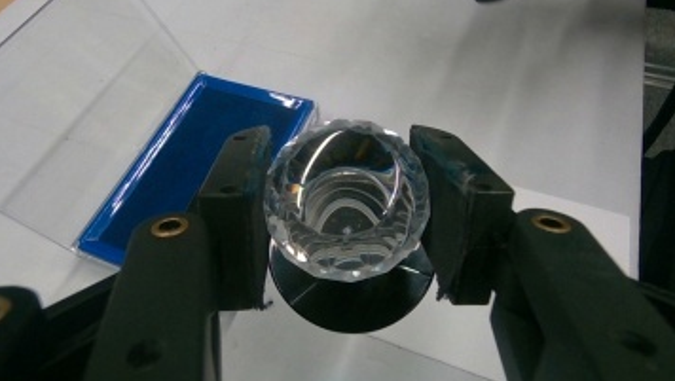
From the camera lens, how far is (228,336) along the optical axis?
0.651 feet

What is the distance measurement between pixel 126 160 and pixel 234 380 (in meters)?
0.15

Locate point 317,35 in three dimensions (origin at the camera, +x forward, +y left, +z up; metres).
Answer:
(0.309, 0.015, 0.117)

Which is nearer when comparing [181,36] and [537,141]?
[537,141]

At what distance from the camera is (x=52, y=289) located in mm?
213

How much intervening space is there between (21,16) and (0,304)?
15.37 inches

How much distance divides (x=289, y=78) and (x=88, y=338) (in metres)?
0.24

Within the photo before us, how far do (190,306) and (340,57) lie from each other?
0.26 m

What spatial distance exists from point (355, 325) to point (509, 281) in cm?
4.3

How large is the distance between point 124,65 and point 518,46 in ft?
0.88

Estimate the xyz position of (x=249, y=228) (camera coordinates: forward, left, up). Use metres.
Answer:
(0.081, 0.018, -0.008)

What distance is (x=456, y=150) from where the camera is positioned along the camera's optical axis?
9.8 cm

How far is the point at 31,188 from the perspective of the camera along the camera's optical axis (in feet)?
0.81

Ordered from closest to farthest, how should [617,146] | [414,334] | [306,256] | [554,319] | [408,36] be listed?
[554,319]
[306,256]
[414,334]
[617,146]
[408,36]

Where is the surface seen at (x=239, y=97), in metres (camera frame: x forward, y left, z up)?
(0.259, 0.062, 0.059)

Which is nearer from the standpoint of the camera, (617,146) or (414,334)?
(414,334)

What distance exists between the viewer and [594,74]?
278 millimetres

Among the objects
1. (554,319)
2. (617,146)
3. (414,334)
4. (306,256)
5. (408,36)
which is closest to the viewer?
(554,319)

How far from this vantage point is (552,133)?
0.836ft

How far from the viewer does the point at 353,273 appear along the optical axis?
0.291 ft

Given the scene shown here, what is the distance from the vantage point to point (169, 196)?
8.80 inches

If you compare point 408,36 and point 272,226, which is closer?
point 272,226

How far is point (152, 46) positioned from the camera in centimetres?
29.2
